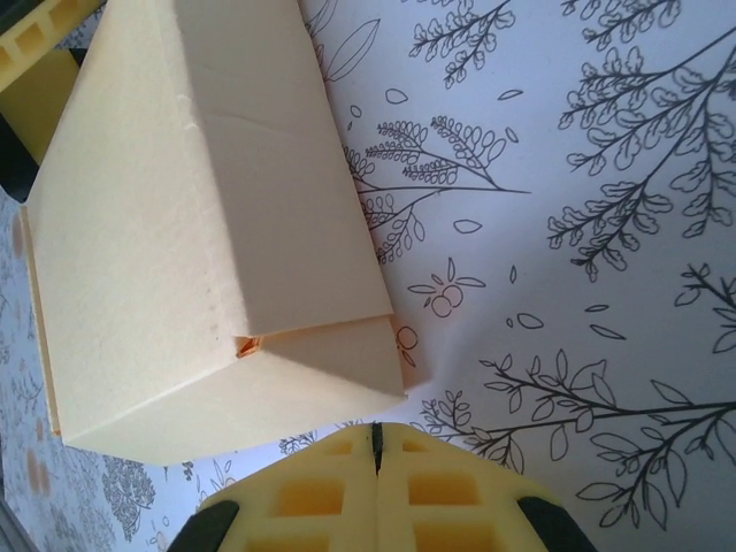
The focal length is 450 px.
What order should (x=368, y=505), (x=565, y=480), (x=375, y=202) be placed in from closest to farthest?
(x=368, y=505) → (x=565, y=480) → (x=375, y=202)

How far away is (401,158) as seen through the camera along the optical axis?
10.7 centimetres

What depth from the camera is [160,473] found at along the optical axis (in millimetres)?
208

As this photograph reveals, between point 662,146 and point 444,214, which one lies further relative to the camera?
point 444,214

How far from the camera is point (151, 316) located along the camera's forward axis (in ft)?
0.345

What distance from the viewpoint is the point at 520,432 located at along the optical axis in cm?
9.0

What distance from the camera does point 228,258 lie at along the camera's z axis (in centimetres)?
8.2

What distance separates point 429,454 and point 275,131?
74mm

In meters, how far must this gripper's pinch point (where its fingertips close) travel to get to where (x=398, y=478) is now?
0.026

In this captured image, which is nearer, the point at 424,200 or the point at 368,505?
the point at 368,505

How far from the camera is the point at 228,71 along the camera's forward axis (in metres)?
0.097

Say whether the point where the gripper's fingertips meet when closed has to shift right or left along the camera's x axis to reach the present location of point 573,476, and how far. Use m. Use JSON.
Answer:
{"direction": "right", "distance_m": 0.037}

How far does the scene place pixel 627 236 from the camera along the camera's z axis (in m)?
0.076

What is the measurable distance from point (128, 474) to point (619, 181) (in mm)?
264

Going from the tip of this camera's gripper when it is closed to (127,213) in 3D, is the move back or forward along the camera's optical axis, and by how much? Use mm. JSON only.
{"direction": "forward", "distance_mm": 19}

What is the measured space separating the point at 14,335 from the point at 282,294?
0.454 meters

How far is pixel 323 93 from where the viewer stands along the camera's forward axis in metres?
0.120

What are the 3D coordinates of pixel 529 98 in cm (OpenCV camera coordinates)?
(3.0, -3.4, 8.6)

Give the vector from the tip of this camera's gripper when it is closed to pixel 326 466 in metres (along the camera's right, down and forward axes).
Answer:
(-0.008, -0.005, -0.021)

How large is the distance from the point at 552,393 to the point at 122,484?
24.9cm

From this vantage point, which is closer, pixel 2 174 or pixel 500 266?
pixel 500 266

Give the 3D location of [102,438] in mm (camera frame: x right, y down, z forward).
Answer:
(-90, 54, 148)

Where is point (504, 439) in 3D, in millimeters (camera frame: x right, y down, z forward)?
(28, 34, 93)

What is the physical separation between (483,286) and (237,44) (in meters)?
0.078

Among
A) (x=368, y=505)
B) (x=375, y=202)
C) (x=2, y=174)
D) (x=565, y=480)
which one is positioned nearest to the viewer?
(x=368, y=505)

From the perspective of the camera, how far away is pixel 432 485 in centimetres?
7.1

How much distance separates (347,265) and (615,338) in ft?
0.181
